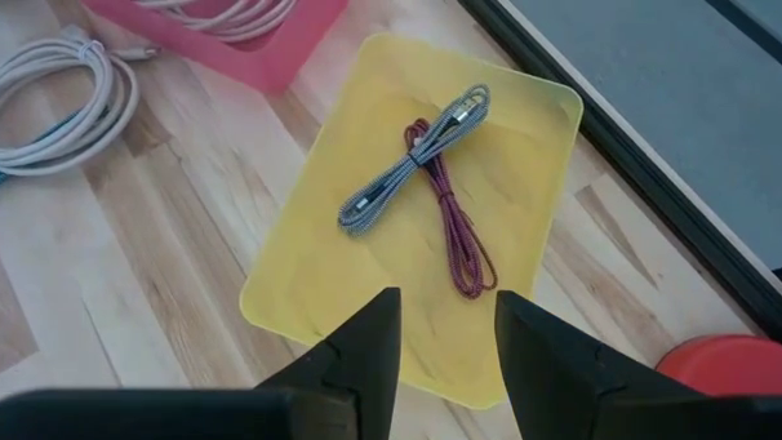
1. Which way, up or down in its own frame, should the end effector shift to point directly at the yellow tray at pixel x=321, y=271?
down
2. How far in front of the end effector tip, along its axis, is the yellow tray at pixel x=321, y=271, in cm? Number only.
22.5
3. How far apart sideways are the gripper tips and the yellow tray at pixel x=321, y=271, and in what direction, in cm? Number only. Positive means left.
8.5
